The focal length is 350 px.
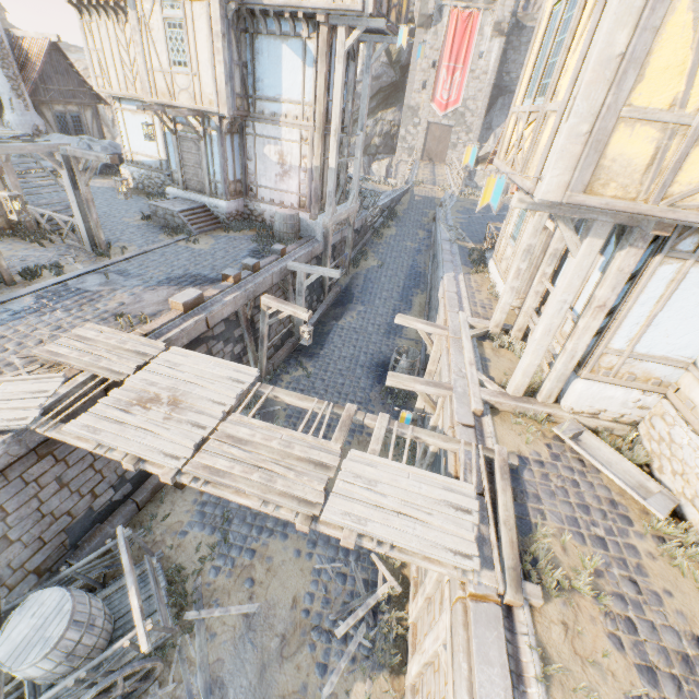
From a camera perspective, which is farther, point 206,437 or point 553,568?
point 206,437

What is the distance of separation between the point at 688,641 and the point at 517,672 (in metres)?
2.28

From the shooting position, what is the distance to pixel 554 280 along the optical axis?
28.1 ft

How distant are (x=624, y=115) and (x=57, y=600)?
9.69m

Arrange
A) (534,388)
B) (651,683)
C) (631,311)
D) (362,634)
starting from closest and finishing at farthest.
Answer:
(651,683)
(631,311)
(362,634)
(534,388)

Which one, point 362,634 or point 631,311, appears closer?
point 631,311

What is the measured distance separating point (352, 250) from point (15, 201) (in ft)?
45.2

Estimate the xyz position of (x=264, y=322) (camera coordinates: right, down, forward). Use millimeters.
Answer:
(-2494, -788, 10297)

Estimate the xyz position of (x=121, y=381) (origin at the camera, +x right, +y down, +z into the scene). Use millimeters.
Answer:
(-4548, 644, 6980)

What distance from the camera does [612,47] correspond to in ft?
12.5

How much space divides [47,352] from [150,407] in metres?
2.72

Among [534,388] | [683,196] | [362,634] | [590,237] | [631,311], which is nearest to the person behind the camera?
[683,196]

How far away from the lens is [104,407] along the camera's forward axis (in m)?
5.73

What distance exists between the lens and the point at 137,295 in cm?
933

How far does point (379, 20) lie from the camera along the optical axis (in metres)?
10.3

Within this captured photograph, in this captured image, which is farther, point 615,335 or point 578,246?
point 615,335

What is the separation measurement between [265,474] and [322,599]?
3708 millimetres

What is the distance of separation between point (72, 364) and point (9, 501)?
2384mm

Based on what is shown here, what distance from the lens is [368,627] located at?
664 centimetres

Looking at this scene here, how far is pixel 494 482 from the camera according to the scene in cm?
567

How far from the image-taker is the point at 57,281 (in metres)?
9.37

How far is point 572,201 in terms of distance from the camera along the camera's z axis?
181 inches

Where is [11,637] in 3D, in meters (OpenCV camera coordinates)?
(-4.52, 3.85, 4.68)
